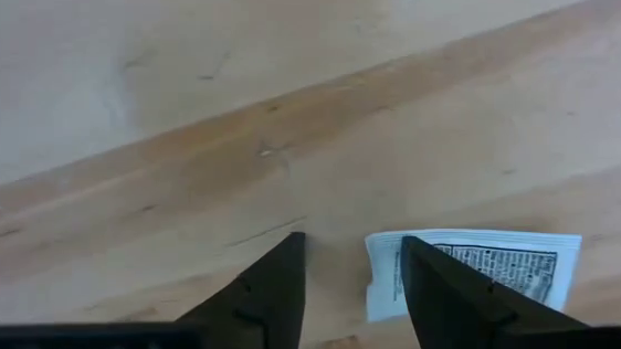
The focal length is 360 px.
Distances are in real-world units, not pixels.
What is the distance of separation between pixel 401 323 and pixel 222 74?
103 millimetres

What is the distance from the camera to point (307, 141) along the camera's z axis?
9.8 centimetres

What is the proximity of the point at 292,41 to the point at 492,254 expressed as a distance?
8.5cm

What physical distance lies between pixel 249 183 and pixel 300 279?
0.031 meters

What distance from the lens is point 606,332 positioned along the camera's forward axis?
37mm

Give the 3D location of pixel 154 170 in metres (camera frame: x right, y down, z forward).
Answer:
(-0.044, -0.001, 0.103)

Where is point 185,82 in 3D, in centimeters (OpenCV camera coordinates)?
(-3.2, -2.3, 9.3)

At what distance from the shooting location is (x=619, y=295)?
12.1 centimetres

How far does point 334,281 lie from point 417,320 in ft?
0.115

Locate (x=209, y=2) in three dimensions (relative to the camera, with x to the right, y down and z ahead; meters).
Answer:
(-0.023, -0.040, 0.085)

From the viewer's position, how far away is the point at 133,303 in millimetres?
123

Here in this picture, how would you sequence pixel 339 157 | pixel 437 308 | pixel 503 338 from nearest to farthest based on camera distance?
1. pixel 503 338
2. pixel 437 308
3. pixel 339 157

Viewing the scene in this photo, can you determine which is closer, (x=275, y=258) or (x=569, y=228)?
(x=275, y=258)

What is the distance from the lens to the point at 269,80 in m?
0.092

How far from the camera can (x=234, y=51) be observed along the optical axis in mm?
89

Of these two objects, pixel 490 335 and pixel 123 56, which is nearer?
pixel 490 335

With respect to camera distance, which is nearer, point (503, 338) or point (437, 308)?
point (503, 338)

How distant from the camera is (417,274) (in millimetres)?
89

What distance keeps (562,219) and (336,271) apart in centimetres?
7.3

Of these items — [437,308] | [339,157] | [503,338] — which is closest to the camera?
[503,338]

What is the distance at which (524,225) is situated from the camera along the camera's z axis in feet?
0.355

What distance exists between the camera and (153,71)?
92mm

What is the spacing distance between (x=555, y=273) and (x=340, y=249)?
6.9 centimetres
